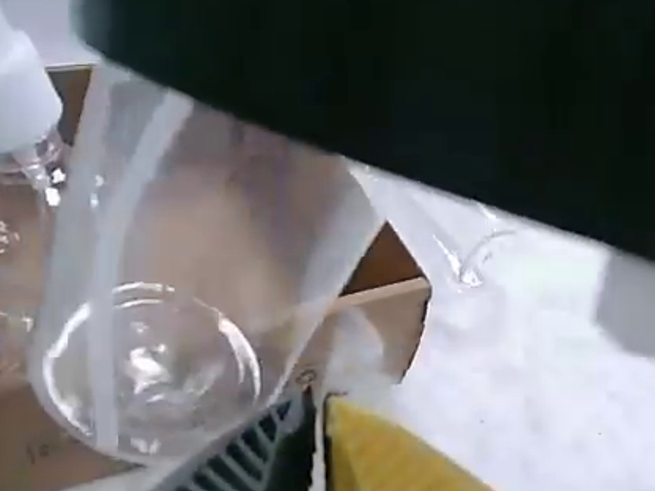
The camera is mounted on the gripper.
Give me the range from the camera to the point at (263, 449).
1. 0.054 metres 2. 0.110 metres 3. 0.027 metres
2.
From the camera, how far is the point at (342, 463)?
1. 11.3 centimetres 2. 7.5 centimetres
1.
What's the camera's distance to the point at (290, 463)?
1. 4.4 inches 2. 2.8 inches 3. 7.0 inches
1.
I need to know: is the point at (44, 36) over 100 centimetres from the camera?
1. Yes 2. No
2.
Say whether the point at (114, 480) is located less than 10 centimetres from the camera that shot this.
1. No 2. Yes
1.
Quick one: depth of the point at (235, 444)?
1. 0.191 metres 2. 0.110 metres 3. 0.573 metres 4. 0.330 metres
2.
